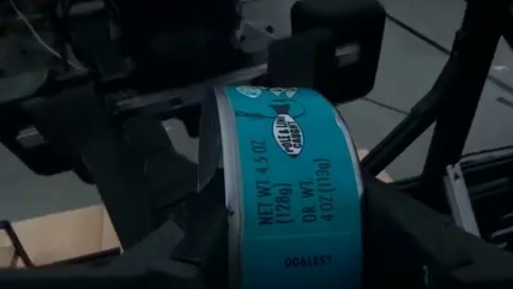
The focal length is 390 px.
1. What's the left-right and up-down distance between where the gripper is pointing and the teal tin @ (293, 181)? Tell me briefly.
Move 0.2 inches to the left and 0.5 inches up to align with the teal tin @ (293, 181).
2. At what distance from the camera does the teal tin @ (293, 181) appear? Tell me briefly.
Roughly 3.4 inches from the viewpoint.
